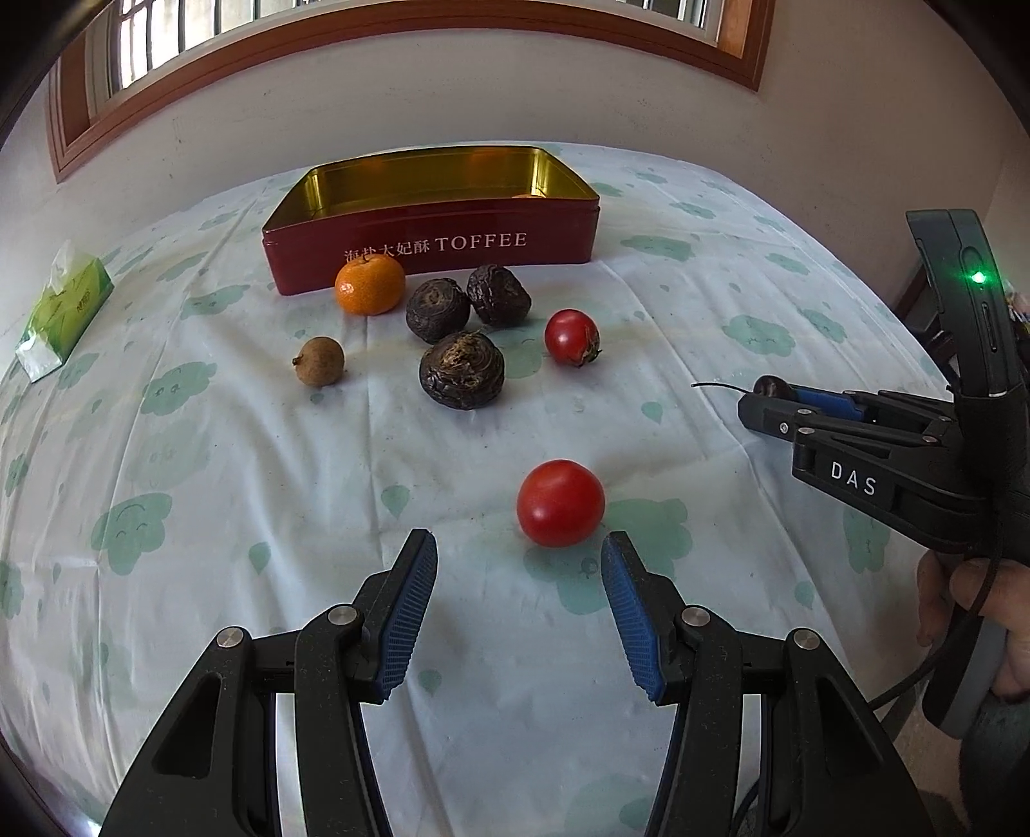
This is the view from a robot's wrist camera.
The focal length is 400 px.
**Question:** Estimate how far from the lens the small brown fruit seen at (320, 361) is. (in centimeters) Round it.
**Answer:** 17 centimeters

**Question:** open gripper how much for the red tomato seen at (559, 507), in centimeters? Round it.
**Answer:** 3 centimeters

**Question:** Determine the distance from the small brown fruit seen at (320, 361) to the red tomato seen at (559, 507). (in centimeters) Round it.
**Answer:** 13 centimeters

